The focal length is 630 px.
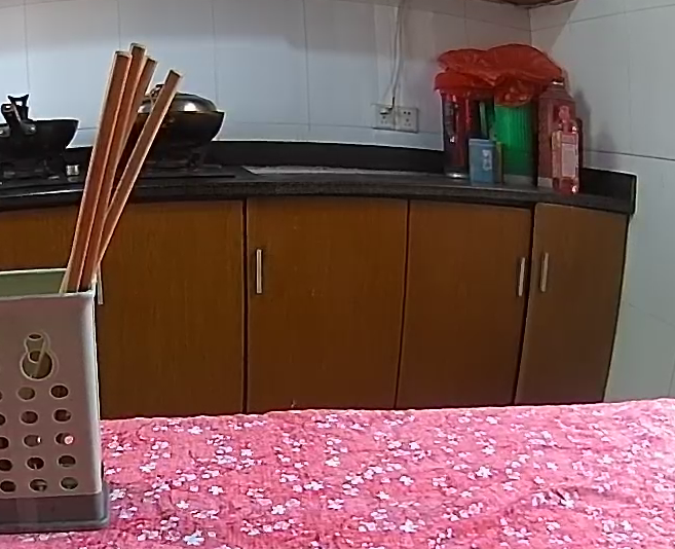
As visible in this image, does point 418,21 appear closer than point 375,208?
No

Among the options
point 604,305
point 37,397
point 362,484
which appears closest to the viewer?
point 37,397

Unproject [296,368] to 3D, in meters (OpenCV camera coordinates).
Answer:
(-0.104, 0.237, 1.599)

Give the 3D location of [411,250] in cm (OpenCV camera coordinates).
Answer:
(19.0, -6.5, 162.2)

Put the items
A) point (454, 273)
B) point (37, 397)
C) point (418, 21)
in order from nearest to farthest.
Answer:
point (37, 397)
point (454, 273)
point (418, 21)

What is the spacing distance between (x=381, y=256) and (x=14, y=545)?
1.359 metres

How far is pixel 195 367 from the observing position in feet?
4.994

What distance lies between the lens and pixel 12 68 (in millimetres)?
1758

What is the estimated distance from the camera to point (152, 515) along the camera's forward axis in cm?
34.1

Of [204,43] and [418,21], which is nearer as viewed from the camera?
[204,43]

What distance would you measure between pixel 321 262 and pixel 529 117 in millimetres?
952

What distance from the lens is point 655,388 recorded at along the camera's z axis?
1.672 metres

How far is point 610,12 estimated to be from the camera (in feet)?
5.859

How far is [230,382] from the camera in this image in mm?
1558

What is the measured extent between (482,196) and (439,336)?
15.27 inches

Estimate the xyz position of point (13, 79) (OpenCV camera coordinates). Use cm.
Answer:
(-95.7, -66.6, 176.4)

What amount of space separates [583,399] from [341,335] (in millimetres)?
847

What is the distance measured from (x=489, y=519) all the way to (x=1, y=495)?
297mm

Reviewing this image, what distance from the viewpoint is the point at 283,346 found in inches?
62.08

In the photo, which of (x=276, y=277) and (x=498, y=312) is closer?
(x=276, y=277)

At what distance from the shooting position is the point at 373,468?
1.412ft

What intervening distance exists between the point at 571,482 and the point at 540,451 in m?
0.048

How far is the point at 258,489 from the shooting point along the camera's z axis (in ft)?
1.258
